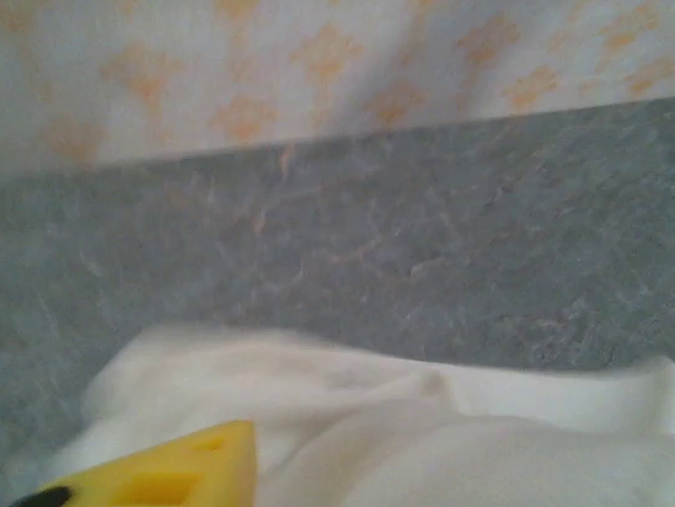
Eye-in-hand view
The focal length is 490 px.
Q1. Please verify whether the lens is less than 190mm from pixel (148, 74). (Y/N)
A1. N

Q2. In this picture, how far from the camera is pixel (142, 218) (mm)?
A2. 400mm

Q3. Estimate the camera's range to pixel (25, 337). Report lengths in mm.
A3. 342mm

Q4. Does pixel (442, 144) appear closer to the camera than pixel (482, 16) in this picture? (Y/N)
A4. N

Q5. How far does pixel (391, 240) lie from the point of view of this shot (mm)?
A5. 422mm

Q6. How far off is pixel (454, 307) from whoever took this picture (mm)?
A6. 401mm

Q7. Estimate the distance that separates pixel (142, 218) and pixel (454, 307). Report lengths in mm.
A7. 270mm

